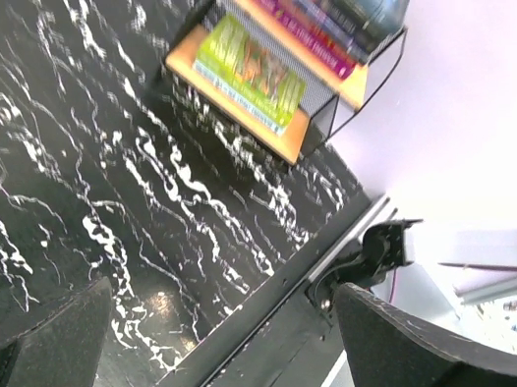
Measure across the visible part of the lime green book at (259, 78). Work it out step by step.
Physical size ≈ 19.6 cm
Edge pixels: (207, 36), (296, 108)
Size in pixels = √((296 − 207)² + (108 − 36)²) = 114 px
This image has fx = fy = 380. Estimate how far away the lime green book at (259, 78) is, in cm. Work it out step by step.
Distance = focal length × physical size / size in pixels = 380 × 19.6 / 114 = 65.3 cm
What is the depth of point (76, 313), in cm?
11.3
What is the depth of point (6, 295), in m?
0.374
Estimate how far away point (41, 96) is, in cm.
48.9
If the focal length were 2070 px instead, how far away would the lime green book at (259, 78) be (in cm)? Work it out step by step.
Distance = focal length × physical size / size in pixels = 2070 × 19.6 / 114 = 355.9 cm
